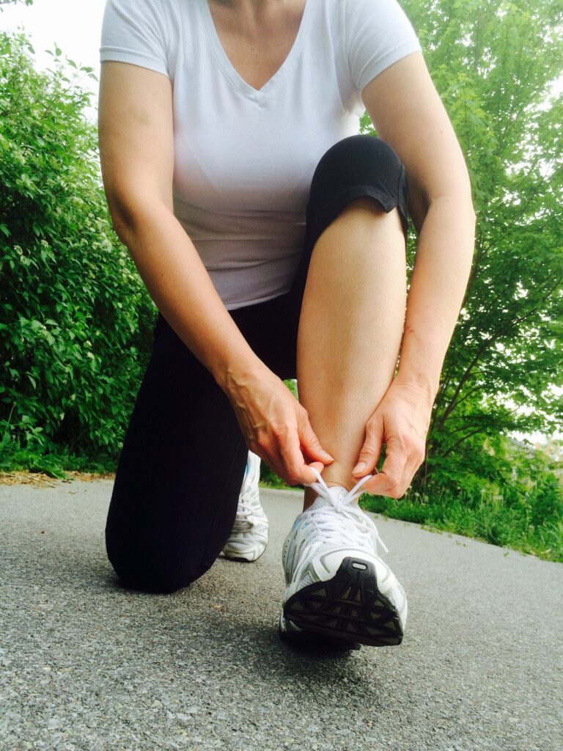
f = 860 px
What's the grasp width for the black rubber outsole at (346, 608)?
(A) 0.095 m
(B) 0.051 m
(A) 0.095 m
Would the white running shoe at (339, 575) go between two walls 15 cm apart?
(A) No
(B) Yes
(B) Yes
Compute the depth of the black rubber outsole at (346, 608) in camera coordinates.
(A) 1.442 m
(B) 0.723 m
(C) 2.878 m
(B) 0.723 m
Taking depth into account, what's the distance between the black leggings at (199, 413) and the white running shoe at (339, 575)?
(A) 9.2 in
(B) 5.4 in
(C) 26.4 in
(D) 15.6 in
(D) 15.6 in
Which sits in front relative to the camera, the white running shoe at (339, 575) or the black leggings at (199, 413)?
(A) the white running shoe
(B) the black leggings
(A) the white running shoe
